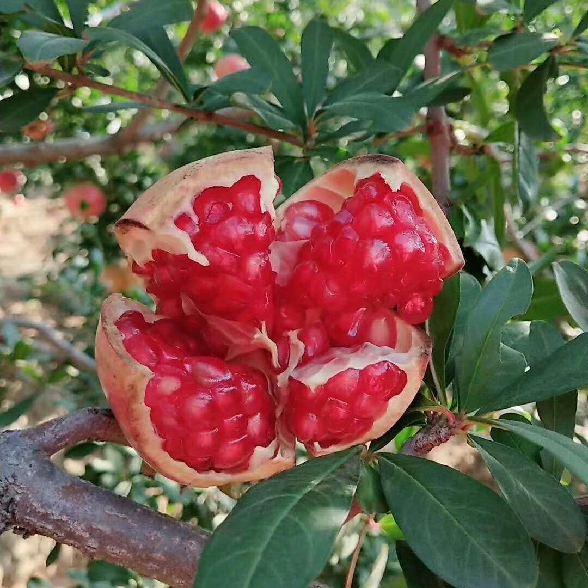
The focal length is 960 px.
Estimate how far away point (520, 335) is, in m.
0.318
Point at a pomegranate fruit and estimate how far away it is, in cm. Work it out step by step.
Pixel: (272, 312)
Opposite edges: (119, 421), (431, 197)
Size in pixels = sqrt((431 - 119)**2 + (421 - 197)**2) = 384 px
Real size ~ 11.6 cm
Depth = focal length * real size / size in pixels = 960 * 11.6 / 384 = 29.0 cm
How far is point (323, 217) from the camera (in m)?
0.308
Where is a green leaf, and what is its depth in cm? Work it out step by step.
Pixel: (489, 330)
Opposite edges: (461, 409), (519, 259)
Size in pixels = sqrt((519 - 461)**2 + (409 - 259)**2) = 161 px
Real size ~ 4.8 cm
Depth = focal length * real size / size in pixels = 960 * 4.8 / 161 = 28.6 cm
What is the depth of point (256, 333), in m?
0.294
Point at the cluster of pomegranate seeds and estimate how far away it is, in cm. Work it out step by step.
Pixel: (366, 253)
Opposite edges: (277, 238), (445, 260)
Size in pixels = sqrt((445 - 277)**2 + (260 - 238)**2) = 169 px
Real size ~ 5.1 cm
Depth = focal length * real size / size in pixels = 960 * 5.1 / 169 = 29.0 cm
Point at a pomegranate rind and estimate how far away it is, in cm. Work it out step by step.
Pixel: (138, 417)
Opposite edges: (96, 343), (252, 481)
Size in pixels = sqrt((252 - 96)**2 + (481 - 343)**2) = 208 px
Real size ~ 5.9 cm
Depth = focal length * real size / size in pixels = 960 * 5.9 / 208 = 27.2 cm
